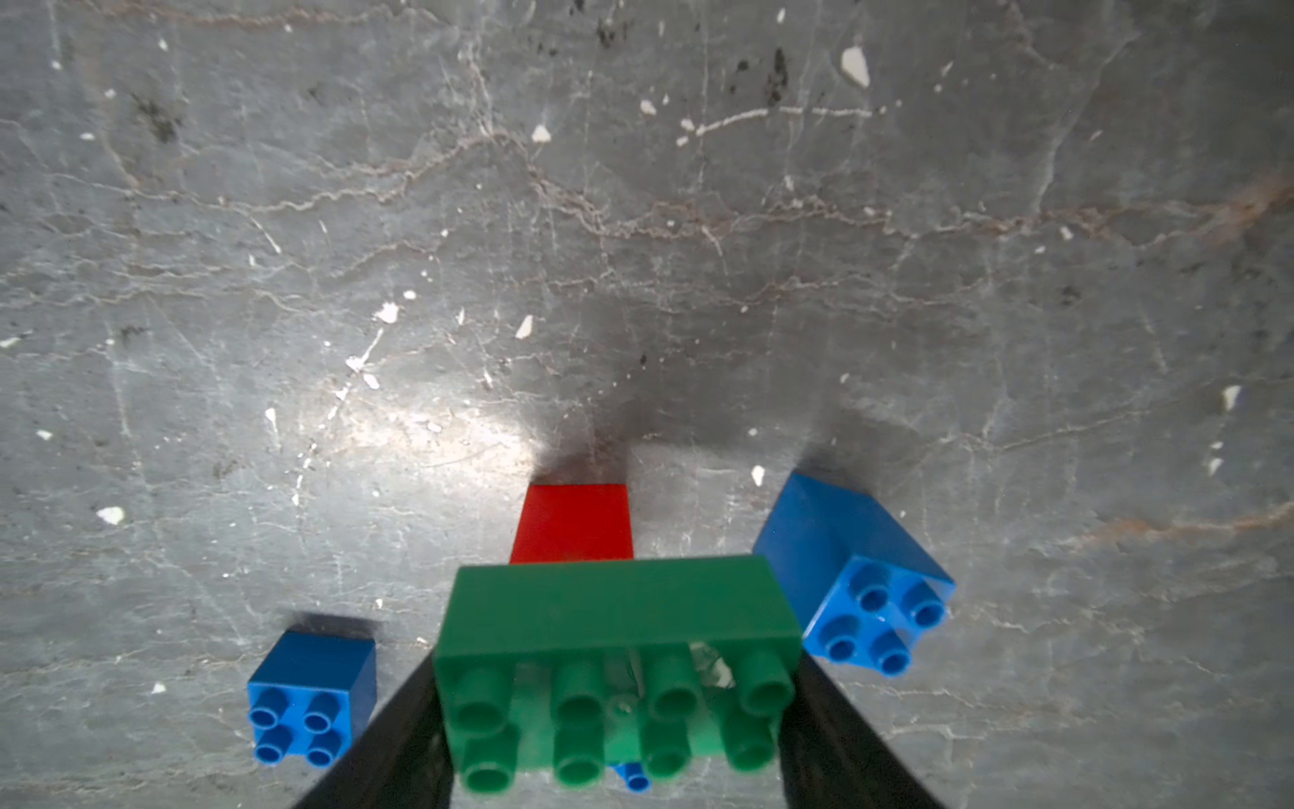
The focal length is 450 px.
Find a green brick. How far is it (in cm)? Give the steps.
Position in the image: (586, 655)
Opposite edges: (438, 681), (794, 667)
Size in pixels = sqrt((794 - 438)^2 + (681 - 667)^2) = 356 px
Real size: about 5.9 cm
Depth = focal length * real size / size in pixels = 450 * 5.9 / 356 = 7.5 cm
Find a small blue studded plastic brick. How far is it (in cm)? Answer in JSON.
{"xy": [865, 585], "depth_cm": 11.3}
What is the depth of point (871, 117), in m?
0.11
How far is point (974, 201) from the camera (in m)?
0.12
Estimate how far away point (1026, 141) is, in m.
0.12
